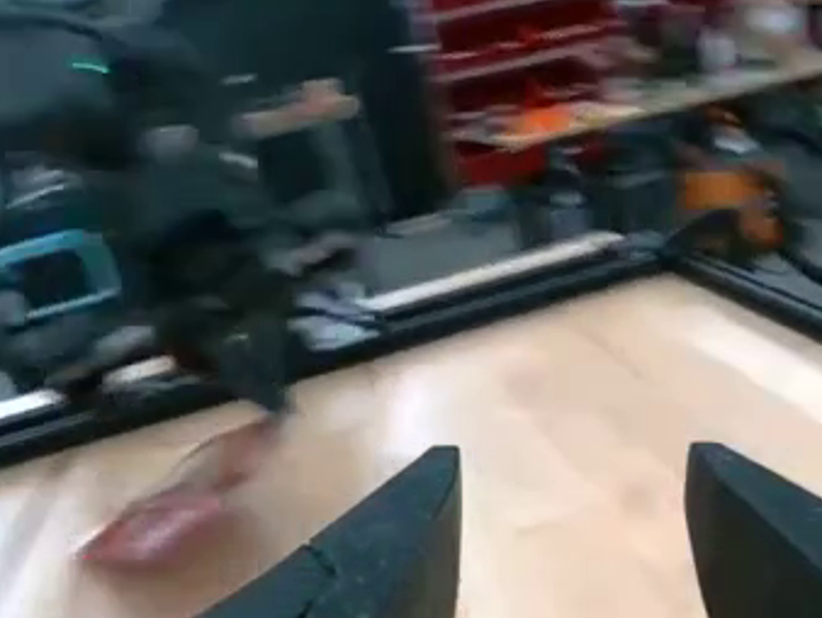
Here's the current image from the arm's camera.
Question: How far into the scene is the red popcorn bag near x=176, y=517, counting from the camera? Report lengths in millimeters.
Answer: 491 millimetres.

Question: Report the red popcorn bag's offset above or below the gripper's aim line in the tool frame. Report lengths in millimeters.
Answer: 222 millimetres down.

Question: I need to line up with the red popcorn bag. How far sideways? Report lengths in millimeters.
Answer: 212 millimetres left.

